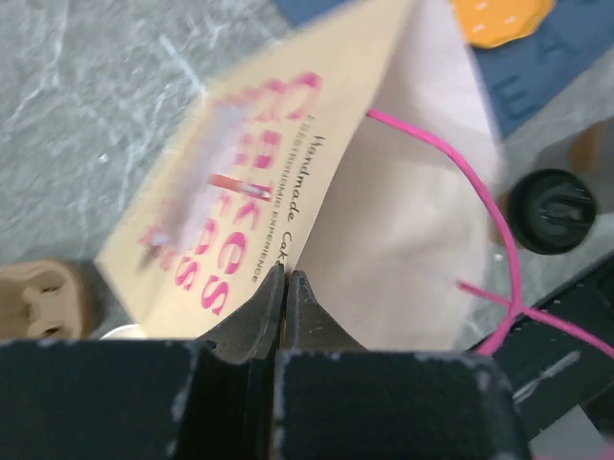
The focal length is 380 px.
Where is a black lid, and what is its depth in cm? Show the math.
Pixel: (551, 205)
Edge pixels: (519, 242), (580, 181)
Apparent size = √((580 − 519)² + (242 − 181)²) = 86 px
True size ≈ 8.6 cm
Depth = focal length × true size / apparent size = 380 × 8.6 / 86 = 38.0 cm
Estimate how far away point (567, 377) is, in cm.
45.2
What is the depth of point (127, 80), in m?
0.464
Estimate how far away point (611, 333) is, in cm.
46.1
